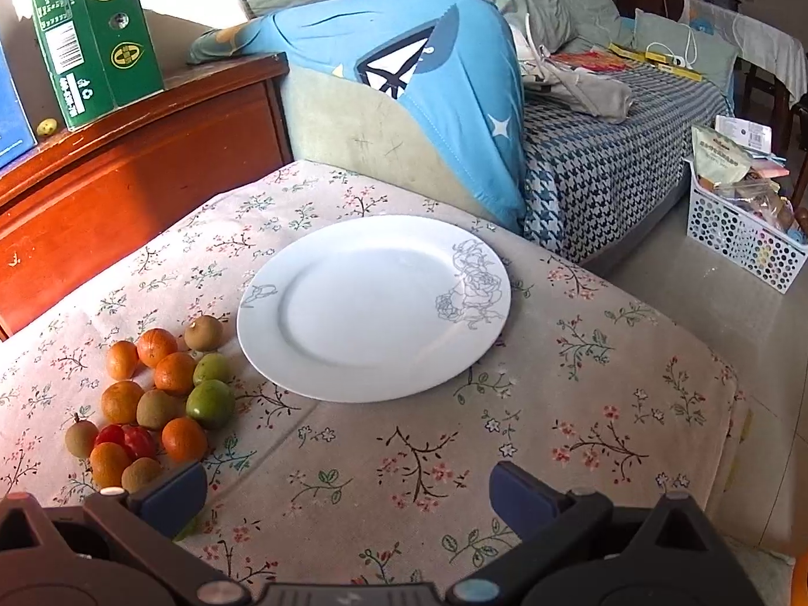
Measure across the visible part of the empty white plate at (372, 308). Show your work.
Real span ≈ 20.4 cm
Edge pixels: (235, 319), (512, 299)
Apparent span = √((512 - 235)² + (319 - 299)²) = 278 px
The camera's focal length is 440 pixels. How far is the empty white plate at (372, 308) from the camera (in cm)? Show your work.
Distance = focal length × real span / apparent span = 440 × 20.4 / 278 = 32.3 cm
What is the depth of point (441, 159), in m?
0.369
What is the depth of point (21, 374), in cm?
35.5
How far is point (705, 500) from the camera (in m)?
0.177
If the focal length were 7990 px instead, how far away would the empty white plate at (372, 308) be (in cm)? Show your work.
Distance = focal length × real span / apparent span = 7990 × 20.4 / 278 = 586.3 cm
